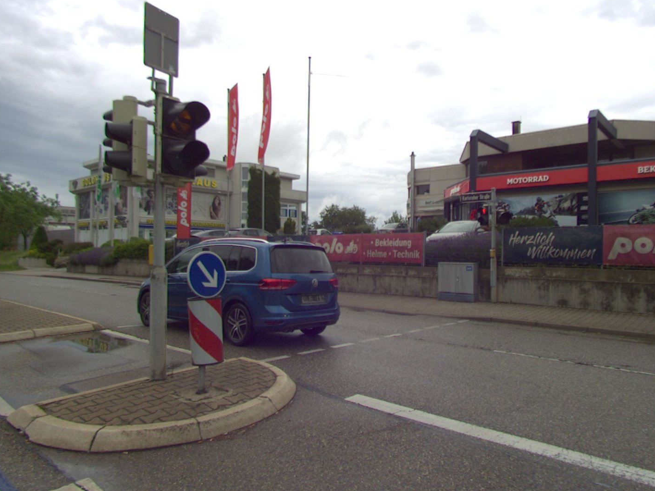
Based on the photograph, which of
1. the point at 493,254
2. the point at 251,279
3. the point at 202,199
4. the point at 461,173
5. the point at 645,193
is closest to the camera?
the point at 251,279

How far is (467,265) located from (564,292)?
2540mm

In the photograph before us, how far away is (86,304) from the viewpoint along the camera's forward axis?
13.4 metres

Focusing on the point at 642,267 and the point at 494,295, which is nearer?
the point at 642,267

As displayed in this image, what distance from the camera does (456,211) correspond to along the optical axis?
113 feet

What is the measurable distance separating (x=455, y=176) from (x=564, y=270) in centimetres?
2916

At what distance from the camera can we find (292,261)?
21.3 feet

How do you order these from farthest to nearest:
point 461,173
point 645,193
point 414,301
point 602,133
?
point 461,173, point 602,133, point 645,193, point 414,301

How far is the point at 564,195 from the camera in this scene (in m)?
26.8

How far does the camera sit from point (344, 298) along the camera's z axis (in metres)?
6.63

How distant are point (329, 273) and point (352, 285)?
1.22ft

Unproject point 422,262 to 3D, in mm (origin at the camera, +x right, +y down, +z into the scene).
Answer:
(2994, 527, 14358)

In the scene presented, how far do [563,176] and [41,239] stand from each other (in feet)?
203

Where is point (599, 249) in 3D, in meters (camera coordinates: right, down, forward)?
(6.65, 0.10, 10.95)

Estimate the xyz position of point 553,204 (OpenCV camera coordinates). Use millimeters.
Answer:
(13646, -2418, 27077)

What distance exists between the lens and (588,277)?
11.0 m

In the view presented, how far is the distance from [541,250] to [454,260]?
99.6 inches

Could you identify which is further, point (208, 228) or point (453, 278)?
point (208, 228)

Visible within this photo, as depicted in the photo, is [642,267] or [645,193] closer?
[642,267]

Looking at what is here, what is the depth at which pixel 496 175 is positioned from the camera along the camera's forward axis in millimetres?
29173

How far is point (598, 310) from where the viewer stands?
10756mm

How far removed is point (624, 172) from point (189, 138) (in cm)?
2639

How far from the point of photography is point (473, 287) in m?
12.6
